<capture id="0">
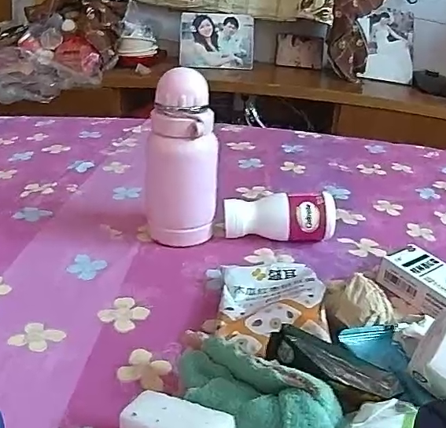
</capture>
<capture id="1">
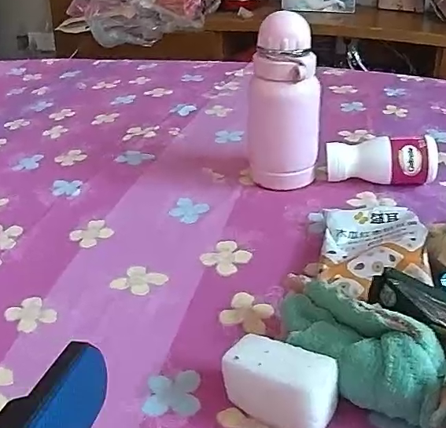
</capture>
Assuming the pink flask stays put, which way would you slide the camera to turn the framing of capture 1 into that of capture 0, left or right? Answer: right
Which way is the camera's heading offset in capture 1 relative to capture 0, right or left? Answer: left
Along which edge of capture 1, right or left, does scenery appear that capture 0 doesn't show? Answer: left
